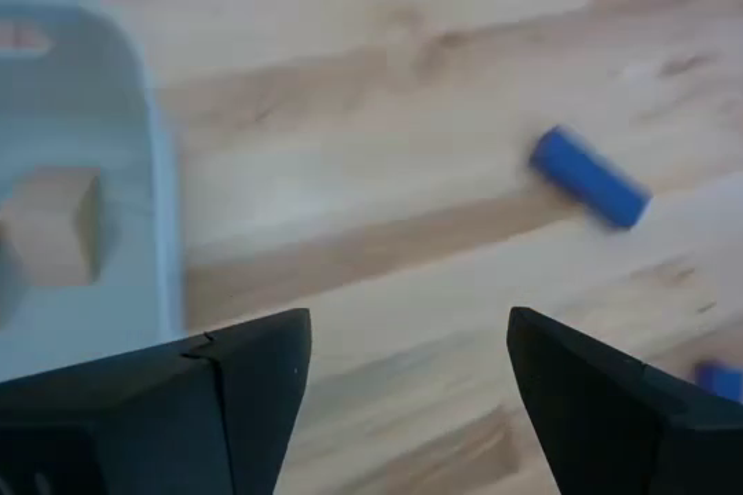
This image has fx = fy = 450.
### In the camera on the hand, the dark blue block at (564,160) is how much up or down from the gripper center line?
1.6 cm up

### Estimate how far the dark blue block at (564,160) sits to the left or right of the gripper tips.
10.7 cm right

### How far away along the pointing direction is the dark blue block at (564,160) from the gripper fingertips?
about 17.4 cm

